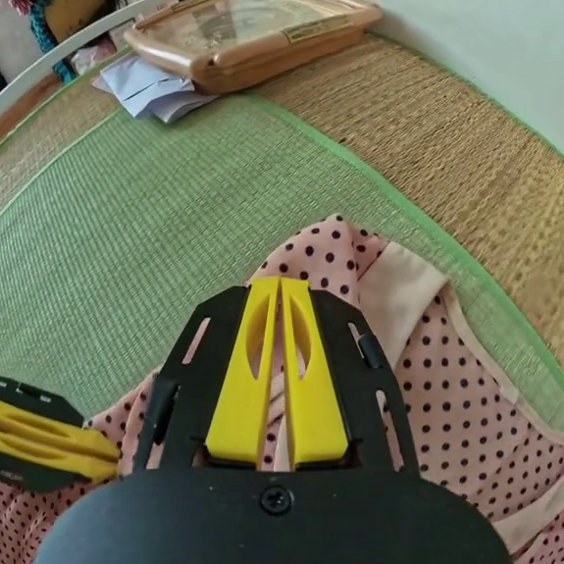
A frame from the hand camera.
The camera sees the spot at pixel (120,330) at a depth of 211 mm.
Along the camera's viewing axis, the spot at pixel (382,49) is 326 mm out.
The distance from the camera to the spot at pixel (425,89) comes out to 287 mm.
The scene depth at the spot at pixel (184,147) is 276 mm.
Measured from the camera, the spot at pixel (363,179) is 241 mm away.
